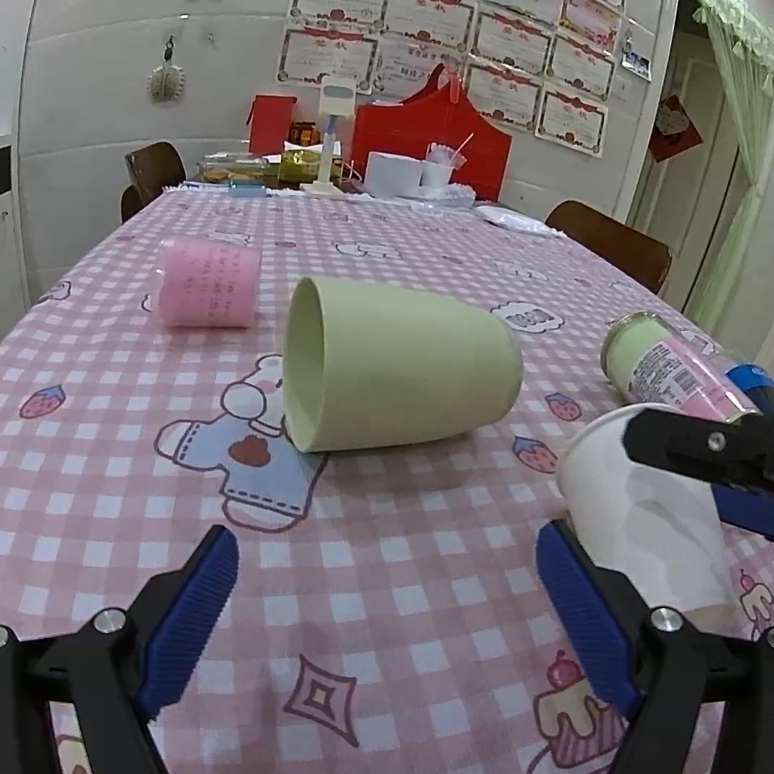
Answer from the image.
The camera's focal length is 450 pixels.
If a grayscale depth render shows close things white and distant things black, which would be whiter, the pale green cup seen at (397, 367) or the pink cup seen at (208, 283)? the pale green cup
In a Ken Burns effect going from the pale green cup seen at (397, 367) to the pink cup seen at (208, 283), does the view drift left or right? left
From the viewpoint of someone standing in front of the camera but facing away from the lens, on which side, right or left, does the pink cup seen at (208, 283) sit relative to the pale green cup seen at (397, 367)? left
If a depth cutoff kept only the closer of the pink cup seen at (208, 283) and the pale green cup seen at (397, 367), would the pink cup seen at (208, 283) be kept? no
